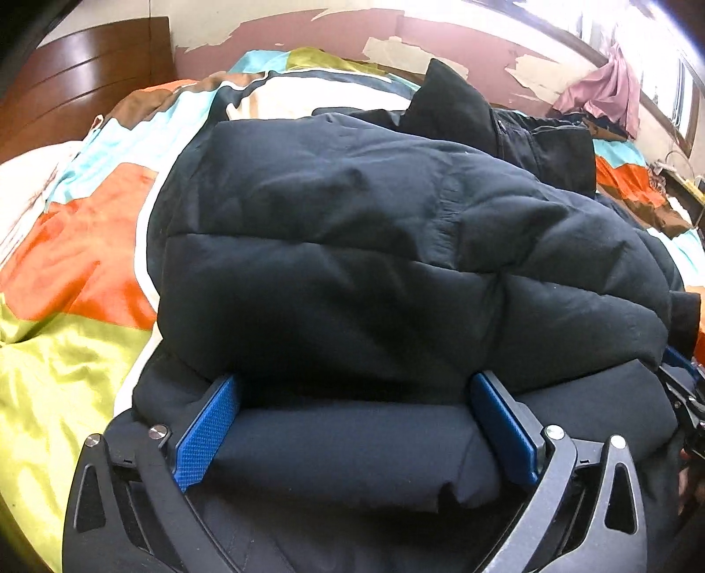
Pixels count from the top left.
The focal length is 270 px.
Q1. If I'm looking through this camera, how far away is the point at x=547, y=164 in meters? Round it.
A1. 0.21 m.

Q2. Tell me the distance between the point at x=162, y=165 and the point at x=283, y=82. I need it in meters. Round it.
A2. 0.21 m.

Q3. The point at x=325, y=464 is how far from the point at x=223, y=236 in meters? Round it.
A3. 0.09 m.

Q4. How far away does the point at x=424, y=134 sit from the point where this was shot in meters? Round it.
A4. 0.21 m.

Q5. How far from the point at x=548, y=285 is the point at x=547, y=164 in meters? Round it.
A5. 0.23 m.

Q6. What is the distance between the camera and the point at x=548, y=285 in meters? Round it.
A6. 0.09 m.

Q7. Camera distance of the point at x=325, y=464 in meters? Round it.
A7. 0.07 m.

